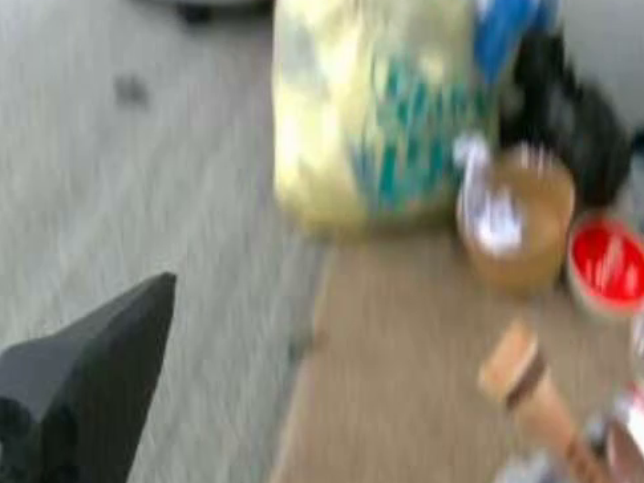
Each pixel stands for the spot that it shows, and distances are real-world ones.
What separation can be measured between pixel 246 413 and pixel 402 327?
0.197 m

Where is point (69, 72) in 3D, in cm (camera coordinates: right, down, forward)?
(-39.9, -20.1, 109.2)

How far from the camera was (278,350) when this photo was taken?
27.30 inches

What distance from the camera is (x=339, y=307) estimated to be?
0.743 m

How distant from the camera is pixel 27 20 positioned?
1214mm

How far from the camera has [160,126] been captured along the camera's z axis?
99.8 cm

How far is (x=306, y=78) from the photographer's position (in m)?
0.814

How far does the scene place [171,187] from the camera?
0.893m

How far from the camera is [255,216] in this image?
0.860 metres

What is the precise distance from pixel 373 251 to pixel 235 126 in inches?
12.30

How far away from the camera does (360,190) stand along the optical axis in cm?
78.3

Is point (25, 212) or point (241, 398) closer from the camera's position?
point (241, 398)

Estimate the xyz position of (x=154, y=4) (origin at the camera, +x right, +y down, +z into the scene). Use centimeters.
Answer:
(-32.0, -34.3, 132.4)

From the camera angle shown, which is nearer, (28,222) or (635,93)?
(28,222)

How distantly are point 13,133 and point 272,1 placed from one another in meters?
0.561

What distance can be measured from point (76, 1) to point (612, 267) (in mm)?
1034

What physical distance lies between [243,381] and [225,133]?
0.417 meters

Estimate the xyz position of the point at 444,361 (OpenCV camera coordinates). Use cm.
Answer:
(13.4, 9.8, 69.2)

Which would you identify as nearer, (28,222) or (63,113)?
(28,222)

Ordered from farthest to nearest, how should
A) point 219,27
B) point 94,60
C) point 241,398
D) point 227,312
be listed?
point 219,27 > point 94,60 > point 227,312 > point 241,398

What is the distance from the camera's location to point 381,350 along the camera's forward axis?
0.698m

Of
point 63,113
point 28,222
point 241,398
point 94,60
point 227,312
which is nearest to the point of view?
point 241,398

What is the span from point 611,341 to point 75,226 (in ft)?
2.130
